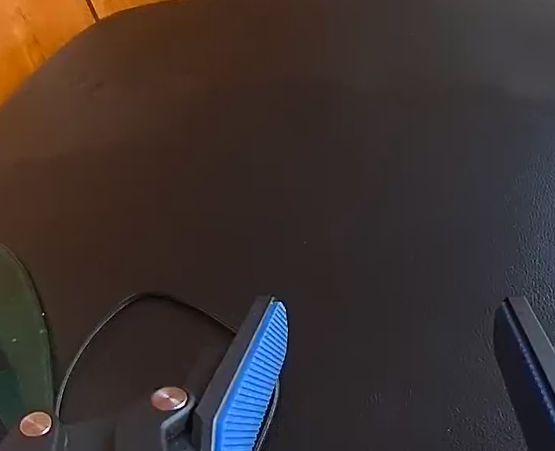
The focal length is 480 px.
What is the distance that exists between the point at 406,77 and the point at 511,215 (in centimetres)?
16.7

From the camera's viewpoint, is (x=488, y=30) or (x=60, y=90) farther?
(x=60, y=90)

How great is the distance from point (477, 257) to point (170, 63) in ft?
1.370

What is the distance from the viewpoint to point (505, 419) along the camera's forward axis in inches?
7.75

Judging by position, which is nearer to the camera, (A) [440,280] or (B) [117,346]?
(A) [440,280]

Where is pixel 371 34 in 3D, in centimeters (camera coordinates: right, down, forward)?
(8.7, -18.6, 43.2)

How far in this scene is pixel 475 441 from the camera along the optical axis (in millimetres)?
197

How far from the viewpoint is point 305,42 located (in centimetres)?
46.1

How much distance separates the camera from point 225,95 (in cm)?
44.3

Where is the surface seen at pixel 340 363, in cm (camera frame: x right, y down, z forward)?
(3.1, 7.4, 24.8)

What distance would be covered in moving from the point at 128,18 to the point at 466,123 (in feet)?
1.934

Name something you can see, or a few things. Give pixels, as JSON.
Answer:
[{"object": "dark green glass disc", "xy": [12, 335]}, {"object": "thin black cable", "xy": [154, 295]}]

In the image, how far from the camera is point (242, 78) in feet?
1.487

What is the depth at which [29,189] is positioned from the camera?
18.43 inches

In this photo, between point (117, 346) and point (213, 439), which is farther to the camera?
point (117, 346)

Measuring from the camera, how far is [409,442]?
0.685 feet

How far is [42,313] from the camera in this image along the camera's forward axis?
13.71 inches

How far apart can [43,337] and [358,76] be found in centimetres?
33.8
